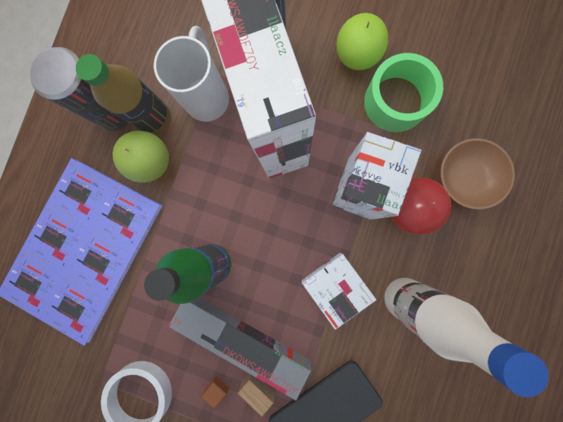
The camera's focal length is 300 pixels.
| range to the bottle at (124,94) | 36 centimetres |
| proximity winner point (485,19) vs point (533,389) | point (533,389) |
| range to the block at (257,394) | 41 centimetres |
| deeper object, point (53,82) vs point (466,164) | point (466,164) |
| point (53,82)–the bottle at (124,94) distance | 8 centimetres |
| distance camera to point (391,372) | 43 centimetres |
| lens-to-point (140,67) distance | 48 centimetres |
